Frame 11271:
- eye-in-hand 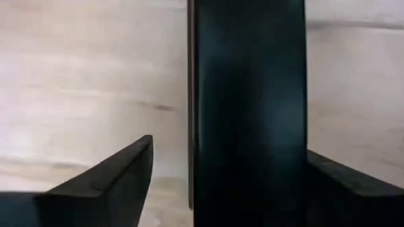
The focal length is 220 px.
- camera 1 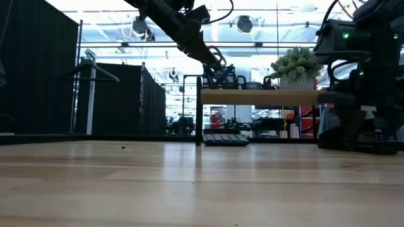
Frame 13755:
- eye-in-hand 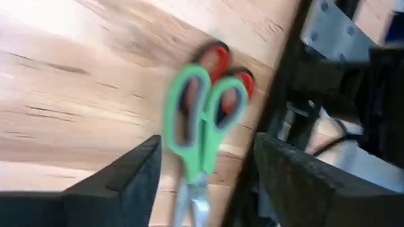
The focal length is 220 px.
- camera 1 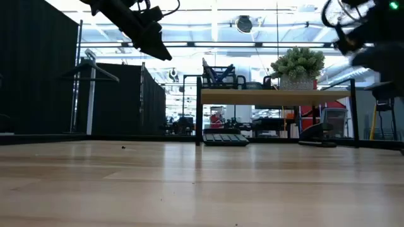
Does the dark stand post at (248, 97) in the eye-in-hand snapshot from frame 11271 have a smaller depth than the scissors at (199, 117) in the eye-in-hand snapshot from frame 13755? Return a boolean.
True
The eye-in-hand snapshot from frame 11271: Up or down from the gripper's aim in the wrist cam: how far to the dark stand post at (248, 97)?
Up 34 millimeters
